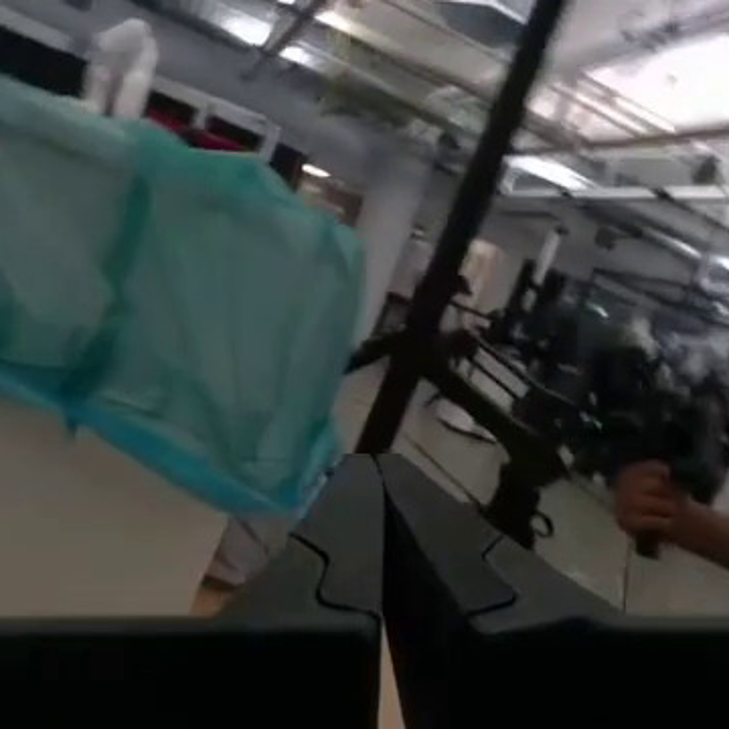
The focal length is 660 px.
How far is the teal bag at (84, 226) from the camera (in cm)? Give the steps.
Physical size ≈ 10.3 cm
Edges: (2, 393), (137, 121)
Apparent size = √((137 - 2)² + (393 - 121)²) = 304 px
Depth = focal length · physical size / apparent size = 660 · 10.3 / 304 = 22.4 cm
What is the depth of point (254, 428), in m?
0.280
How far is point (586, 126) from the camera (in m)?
5.032
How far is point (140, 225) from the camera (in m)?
0.230
